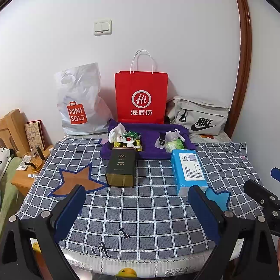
(1) Estimate the distance that separates the white sock at 116,131 and the white MINISO bag at 80,101. Use inches.
Solution: around 7.7 inches
(2) Depth to the grey Nike pouch at 199,116, please. Use inches.
Solution: around 23.6 inches
(3) What's the straight distance from the green wipes pack at 175,144 over to the red paper bag at 141,97? Use inches.
Solution: around 9.9 inches
